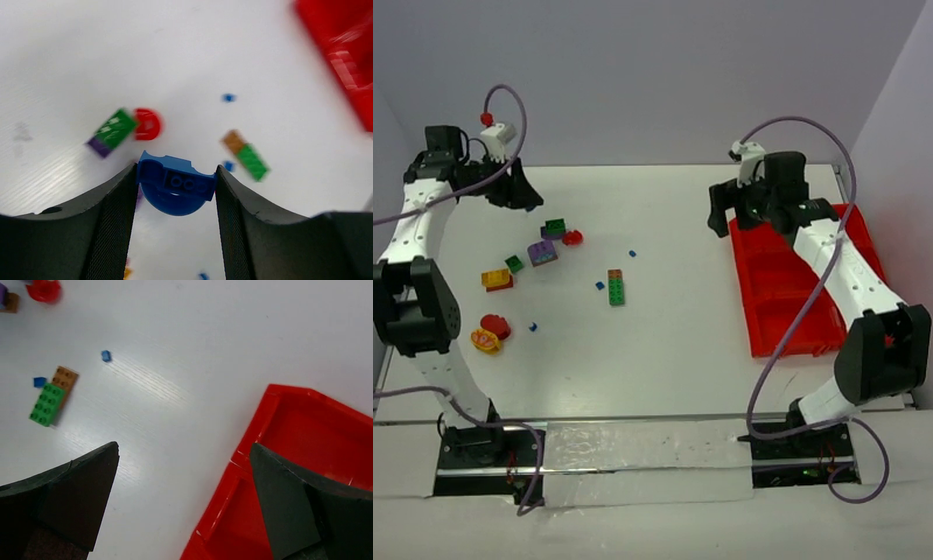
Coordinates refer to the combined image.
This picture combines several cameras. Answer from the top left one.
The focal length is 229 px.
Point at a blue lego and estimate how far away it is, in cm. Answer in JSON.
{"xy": [175, 187], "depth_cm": 13.4}
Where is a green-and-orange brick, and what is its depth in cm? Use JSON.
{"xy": [246, 156], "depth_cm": 38.4}
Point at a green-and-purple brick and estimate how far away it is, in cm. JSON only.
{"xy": [112, 132], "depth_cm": 28.1}
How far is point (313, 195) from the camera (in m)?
0.435
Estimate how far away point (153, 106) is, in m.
0.331
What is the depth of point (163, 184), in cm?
13.1
